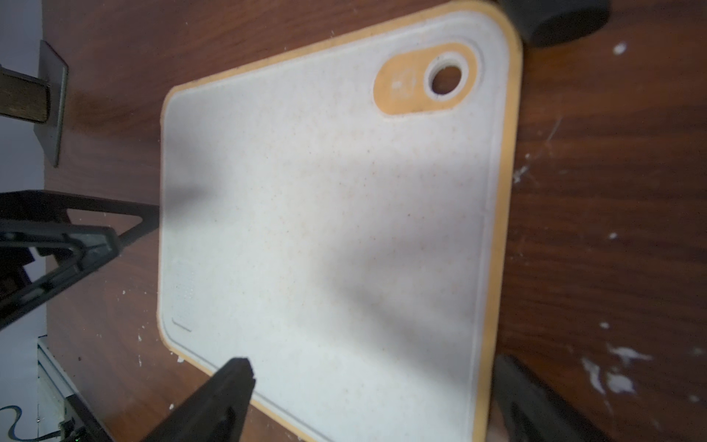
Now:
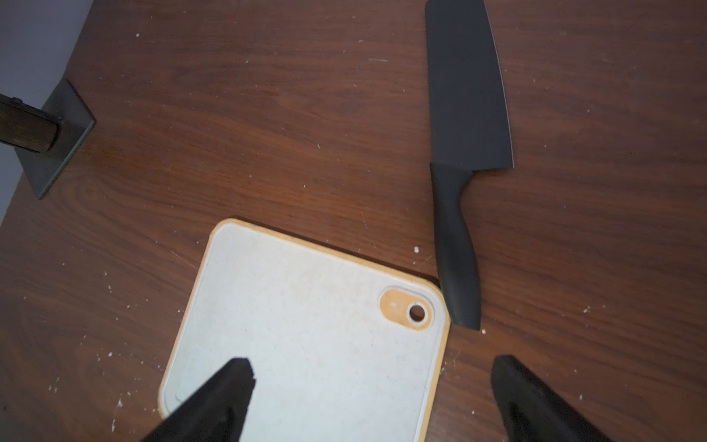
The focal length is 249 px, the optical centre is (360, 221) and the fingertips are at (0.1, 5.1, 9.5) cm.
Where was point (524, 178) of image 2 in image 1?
out of view
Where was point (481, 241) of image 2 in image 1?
out of view
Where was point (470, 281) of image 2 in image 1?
out of view
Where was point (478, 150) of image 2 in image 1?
out of view
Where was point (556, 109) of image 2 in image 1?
out of view
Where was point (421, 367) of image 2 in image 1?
[469, 175]
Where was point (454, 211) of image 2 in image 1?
out of view
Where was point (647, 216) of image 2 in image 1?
out of view
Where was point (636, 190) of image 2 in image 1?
out of view
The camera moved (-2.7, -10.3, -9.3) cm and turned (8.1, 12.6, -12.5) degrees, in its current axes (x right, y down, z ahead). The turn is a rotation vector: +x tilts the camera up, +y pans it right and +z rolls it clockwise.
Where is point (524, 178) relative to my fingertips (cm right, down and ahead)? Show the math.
In image 1: out of view, so can't triangulate
Depth ~ 20.6 cm
Right of the camera ~ 13.6 cm
Down from the camera ~ -3.3 cm
From the fingertips = (right, down, depth) - fingertips = (13.6, -3.3, 20.6) - (0.1, 5.1, 9.5) = (13.5, -8.4, 11.1) cm
Between the fingers? no
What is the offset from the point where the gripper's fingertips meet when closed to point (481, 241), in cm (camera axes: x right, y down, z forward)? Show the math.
In image 1: out of view, so can't triangulate
Depth ~ 20.6 cm
Right of the camera ~ 10.0 cm
Down from the camera ~ 1.5 cm
From the fingertips = (right, down, depth) - fingertips = (10.0, 1.5, 20.6) - (0.1, 5.1, 9.5) = (9.9, -3.6, 11.1) cm
Between the fingers? no
